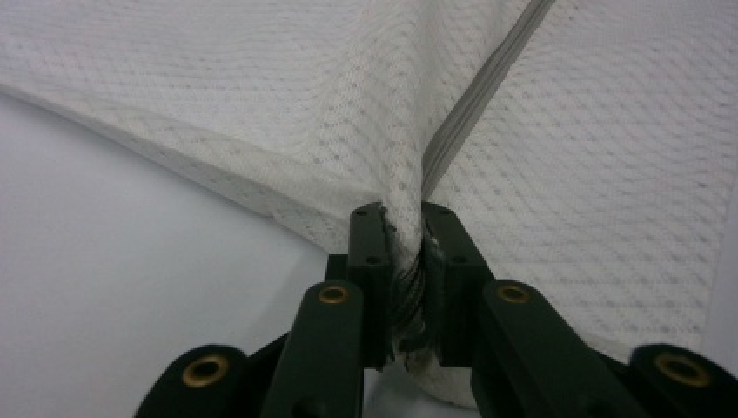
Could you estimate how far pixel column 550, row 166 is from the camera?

around 13.8 cm

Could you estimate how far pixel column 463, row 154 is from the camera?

around 14.7 cm

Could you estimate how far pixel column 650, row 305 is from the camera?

around 11.8 cm

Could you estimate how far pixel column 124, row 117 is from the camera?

around 15.7 cm

